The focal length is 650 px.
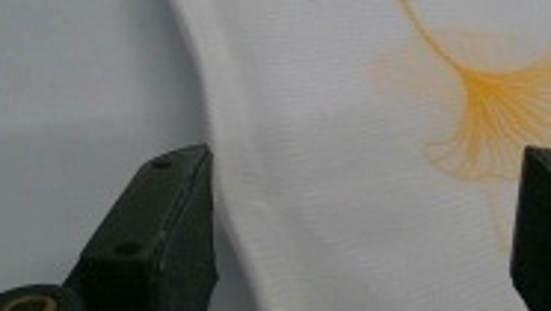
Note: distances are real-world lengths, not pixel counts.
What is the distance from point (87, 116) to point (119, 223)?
5.8cm

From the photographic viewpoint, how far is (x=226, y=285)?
13.0 cm

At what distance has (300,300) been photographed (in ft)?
0.42

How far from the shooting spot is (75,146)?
0.432ft

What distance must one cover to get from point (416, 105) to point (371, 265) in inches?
1.58

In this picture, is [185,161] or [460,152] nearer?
[185,161]

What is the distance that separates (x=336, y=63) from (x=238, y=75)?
2.3 centimetres

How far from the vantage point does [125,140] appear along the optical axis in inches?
5.23

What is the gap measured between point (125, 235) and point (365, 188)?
0.07m

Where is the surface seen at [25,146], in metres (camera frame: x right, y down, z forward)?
(-0.050, -0.002, 0.131)

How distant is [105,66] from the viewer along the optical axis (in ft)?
0.45

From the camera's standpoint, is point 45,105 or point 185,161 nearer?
point 185,161

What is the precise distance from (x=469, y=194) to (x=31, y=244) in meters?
0.10

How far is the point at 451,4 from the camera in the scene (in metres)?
0.16

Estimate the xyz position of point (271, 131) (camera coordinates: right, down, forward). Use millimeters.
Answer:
(-1, -5, 138)

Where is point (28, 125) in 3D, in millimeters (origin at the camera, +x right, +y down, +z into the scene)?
(-50, -6, 132)

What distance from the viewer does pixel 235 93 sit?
0.455 feet

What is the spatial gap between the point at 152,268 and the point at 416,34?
105 mm

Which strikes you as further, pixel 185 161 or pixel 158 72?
pixel 158 72

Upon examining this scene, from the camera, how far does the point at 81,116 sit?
13.3cm

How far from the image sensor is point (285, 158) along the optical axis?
137 millimetres
